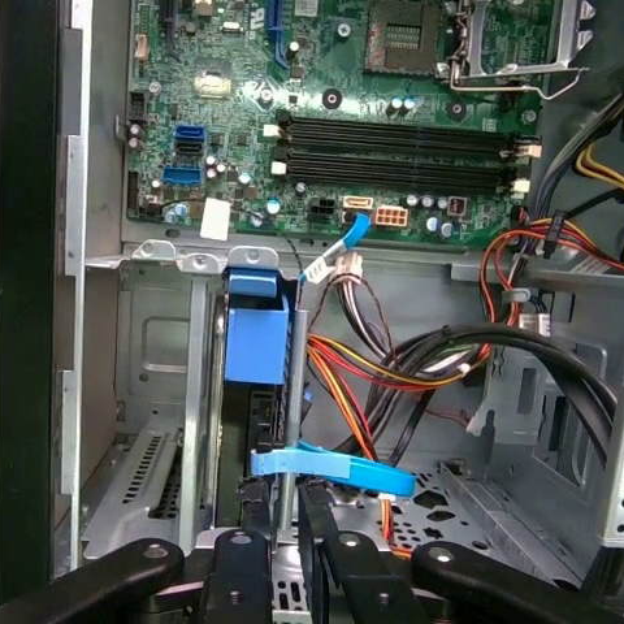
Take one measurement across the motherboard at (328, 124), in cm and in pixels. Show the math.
Physical span ≈ 24.9 cm
Edge pixels: (125, 124), (536, 124)
Apparent span = 536 - 125 = 411 px
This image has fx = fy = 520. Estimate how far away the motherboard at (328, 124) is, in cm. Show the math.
Depth = focal length * physical span / apparent span = 520 * 24.9 / 411 = 31.5 cm
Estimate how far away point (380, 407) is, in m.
0.282
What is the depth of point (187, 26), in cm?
30.0
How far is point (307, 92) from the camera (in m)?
0.308
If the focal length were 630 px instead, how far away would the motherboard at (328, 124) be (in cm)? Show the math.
Depth = focal length * physical span / apparent span = 630 * 24.9 / 411 = 38.2 cm
